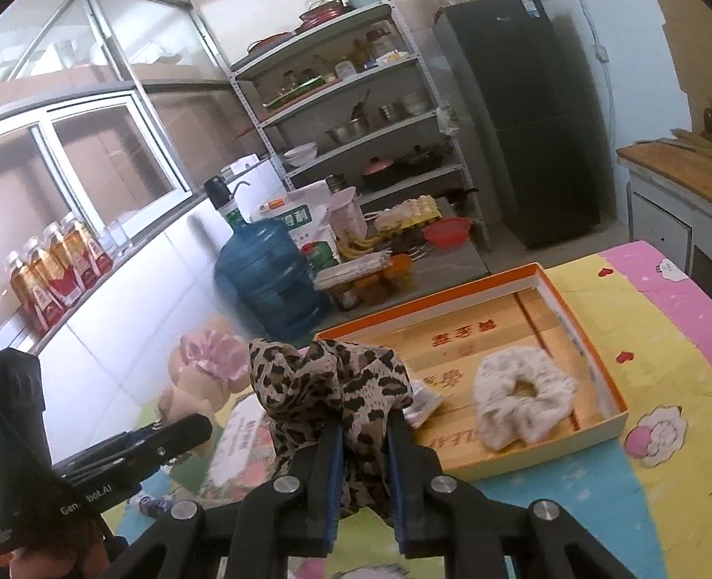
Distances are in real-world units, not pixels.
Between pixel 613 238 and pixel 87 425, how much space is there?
2.417 m

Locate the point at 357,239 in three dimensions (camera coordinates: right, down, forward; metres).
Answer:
(0.008, -0.220, 1.482)

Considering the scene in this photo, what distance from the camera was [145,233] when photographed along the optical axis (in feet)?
2.787

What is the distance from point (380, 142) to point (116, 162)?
5.122ft

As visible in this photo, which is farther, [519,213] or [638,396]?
[519,213]

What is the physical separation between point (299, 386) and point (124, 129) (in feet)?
4.925

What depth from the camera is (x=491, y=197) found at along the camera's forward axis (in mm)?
2137

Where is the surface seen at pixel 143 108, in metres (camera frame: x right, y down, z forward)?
(-0.840, -0.750, 0.997)

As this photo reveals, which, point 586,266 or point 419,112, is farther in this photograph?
point 419,112

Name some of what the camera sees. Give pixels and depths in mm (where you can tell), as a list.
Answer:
- orange-rimmed shallow box (545, 281): 344 mm
- colourful cartoon cloth (699, 385)
- white lace scrunchie (521, 391)
- rabbit (205, 375): 209 mm
- leopard-print scrunchie (331, 379): 111 mm

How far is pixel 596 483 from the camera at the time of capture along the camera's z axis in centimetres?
16.7

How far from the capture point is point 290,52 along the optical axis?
5.398 ft

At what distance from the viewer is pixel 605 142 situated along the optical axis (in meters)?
1.451

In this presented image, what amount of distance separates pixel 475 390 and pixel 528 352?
0.209ft

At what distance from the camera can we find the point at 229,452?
287 mm

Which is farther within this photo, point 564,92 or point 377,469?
point 564,92

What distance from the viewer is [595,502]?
0.511 feet

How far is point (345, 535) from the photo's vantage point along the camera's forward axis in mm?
225
